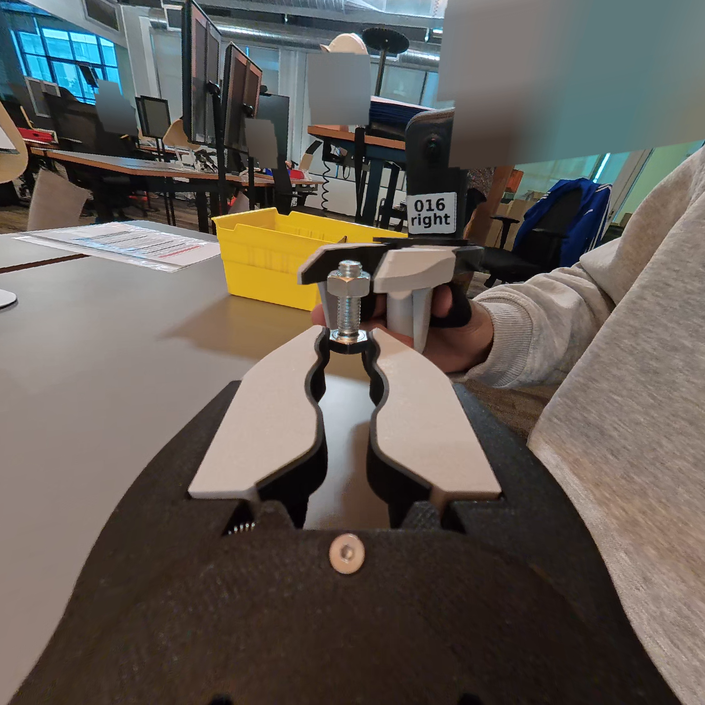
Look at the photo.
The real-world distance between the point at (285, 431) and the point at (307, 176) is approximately 5099mm.
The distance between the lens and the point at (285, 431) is 78mm.
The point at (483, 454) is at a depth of 71mm.
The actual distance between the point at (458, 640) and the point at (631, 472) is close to 220mm.
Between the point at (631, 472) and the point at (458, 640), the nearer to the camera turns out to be the point at (458, 640).
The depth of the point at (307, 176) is 4393mm.
